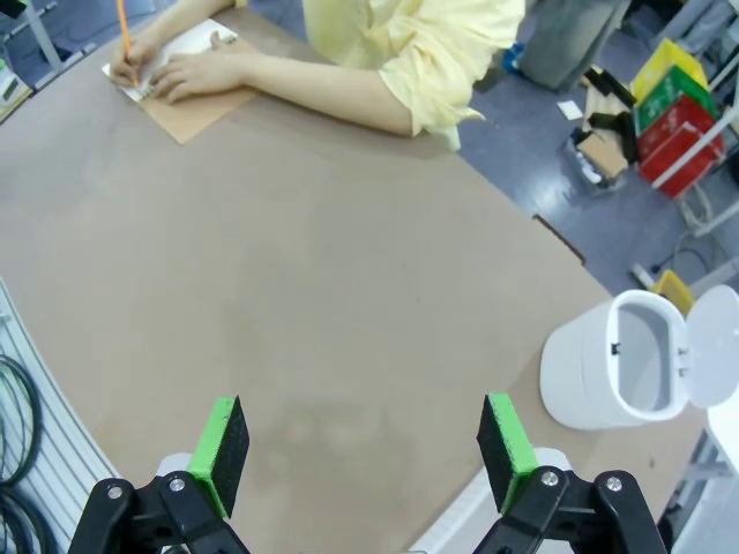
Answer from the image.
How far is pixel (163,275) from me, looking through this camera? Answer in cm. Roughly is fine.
45 cm
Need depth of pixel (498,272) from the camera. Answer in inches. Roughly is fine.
20 in
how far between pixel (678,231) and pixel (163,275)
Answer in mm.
2271 mm
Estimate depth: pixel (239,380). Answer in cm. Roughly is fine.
43 cm
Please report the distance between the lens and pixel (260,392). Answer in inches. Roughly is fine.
17 in
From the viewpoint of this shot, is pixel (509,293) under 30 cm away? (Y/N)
N
